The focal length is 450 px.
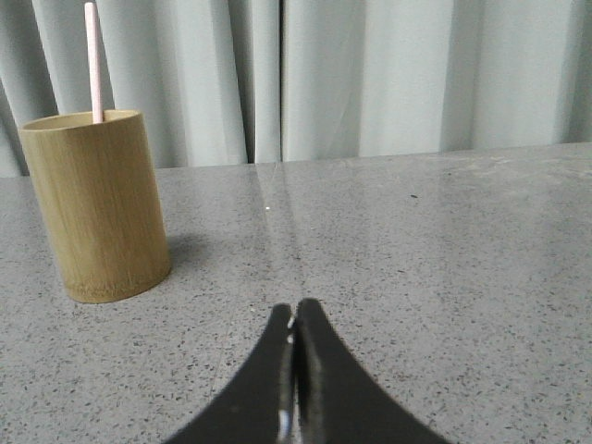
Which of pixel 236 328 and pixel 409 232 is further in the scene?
pixel 409 232

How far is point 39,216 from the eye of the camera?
0.525 m

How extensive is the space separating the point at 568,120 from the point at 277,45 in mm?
432

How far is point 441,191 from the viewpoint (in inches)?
20.07

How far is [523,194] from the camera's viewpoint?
48.2cm

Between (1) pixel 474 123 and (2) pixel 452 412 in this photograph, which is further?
(1) pixel 474 123

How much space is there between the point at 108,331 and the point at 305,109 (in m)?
0.446

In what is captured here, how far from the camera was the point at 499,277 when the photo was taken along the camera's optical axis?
0.329 metres

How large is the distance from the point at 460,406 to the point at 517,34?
584mm

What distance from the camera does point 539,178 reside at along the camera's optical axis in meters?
0.527

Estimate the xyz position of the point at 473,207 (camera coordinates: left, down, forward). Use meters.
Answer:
(-0.181, -0.004, 0.459)

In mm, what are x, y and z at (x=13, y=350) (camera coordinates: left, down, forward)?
(175, 87, 288)

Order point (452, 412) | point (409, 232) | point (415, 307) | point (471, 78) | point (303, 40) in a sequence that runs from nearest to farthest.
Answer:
point (452, 412) → point (415, 307) → point (409, 232) → point (303, 40) → point (471, 78)

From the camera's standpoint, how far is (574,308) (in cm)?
28.7

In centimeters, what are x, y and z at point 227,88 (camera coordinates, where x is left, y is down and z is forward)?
(9.4, -17.6, 65.3)

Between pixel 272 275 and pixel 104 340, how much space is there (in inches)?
4.96

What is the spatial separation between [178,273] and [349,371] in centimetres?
30.7

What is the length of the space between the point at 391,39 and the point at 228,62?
0.758ft

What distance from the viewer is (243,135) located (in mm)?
692

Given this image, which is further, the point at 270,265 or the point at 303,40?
the point at 303,40

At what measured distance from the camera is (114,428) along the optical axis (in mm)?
224

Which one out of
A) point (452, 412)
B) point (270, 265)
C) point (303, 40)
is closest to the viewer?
point (452, 412)

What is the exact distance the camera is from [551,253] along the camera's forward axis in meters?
0.357
